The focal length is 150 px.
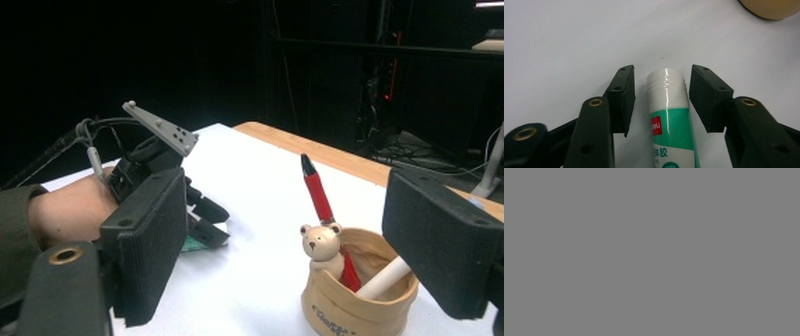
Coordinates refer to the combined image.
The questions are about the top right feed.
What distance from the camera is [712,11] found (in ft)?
0.505

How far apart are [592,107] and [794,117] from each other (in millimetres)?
142

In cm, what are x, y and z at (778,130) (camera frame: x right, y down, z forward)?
(4.5, 1.6, 5.3)

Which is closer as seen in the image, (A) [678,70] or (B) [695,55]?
(A) [678,70]

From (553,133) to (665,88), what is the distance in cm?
5.8

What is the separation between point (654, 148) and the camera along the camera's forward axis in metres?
0.090

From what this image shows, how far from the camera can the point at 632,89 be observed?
89mm

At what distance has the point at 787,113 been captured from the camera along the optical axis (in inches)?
4.51

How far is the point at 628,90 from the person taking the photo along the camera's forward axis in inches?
3.14

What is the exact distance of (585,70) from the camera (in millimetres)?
121

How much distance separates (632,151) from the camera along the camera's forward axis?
99 mm

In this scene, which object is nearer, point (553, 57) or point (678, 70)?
point (678, 70)

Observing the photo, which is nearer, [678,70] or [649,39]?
[678,70]

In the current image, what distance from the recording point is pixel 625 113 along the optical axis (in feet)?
0.243

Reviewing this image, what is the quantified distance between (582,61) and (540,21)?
62 mm

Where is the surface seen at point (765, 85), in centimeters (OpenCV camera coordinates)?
(9.4, 0.1, 12.3)

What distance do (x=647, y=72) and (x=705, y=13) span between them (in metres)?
0.089
